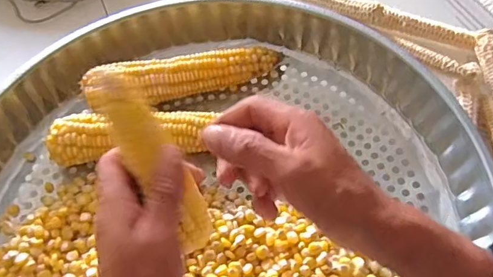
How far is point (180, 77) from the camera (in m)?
0.520
